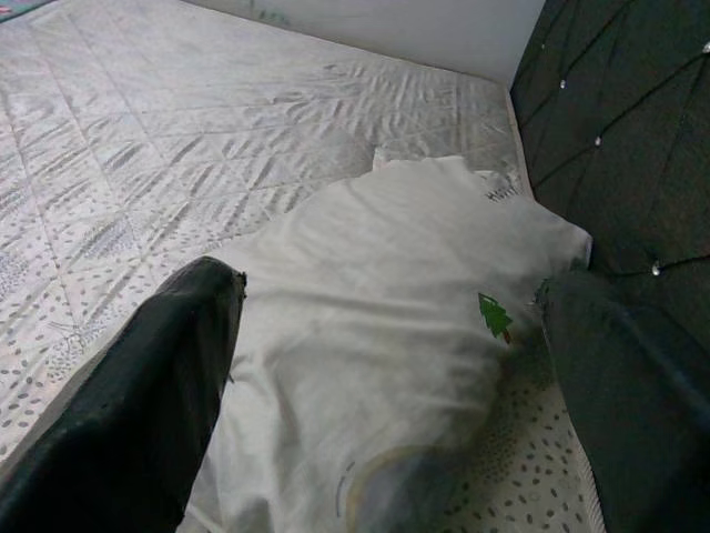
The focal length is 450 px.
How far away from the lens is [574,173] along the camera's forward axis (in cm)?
69.9

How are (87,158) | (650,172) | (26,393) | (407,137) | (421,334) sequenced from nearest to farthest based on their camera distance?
(421,334) → (26,393) → (650,172) → (87,158) → (407,137)

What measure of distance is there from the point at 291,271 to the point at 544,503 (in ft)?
1.037

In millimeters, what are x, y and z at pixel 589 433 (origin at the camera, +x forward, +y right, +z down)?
(84, 43, 32)

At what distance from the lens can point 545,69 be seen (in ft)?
3.173

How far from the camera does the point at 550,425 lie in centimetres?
48.5

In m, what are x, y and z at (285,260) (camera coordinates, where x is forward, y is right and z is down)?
(0.415, -0.064, -0.001)

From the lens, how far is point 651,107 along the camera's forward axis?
0.542 m

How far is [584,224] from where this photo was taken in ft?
2.057

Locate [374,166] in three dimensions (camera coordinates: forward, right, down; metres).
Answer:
(0.847, 0.035, -0.177)

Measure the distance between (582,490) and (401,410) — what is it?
247mm

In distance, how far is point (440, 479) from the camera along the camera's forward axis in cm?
32.7

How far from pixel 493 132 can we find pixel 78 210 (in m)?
0.832

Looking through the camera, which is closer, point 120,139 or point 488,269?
point 488,269

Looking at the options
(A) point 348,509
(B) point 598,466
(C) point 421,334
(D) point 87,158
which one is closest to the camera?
(B) point 598,466

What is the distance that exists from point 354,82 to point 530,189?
501mm

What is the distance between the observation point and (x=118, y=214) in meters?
0.625

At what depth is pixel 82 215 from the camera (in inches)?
24.05

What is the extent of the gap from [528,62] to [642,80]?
0.599m

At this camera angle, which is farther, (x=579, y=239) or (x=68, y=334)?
(x=579, y=239)

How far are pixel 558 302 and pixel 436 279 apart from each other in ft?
1.044

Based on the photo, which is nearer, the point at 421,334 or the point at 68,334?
the point at 421,334

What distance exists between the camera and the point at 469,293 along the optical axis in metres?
0.411
